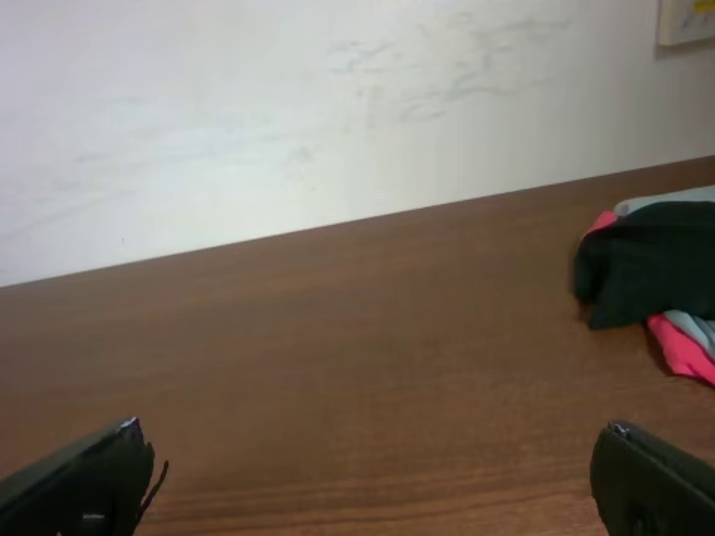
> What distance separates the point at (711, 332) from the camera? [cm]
30.2 cm
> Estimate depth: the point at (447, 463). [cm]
28.6 cm
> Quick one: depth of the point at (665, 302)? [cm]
33.3 cm
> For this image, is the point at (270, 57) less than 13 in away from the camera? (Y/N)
N
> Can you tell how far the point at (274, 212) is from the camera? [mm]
622 mm
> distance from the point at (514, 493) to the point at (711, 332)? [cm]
16.8 cm
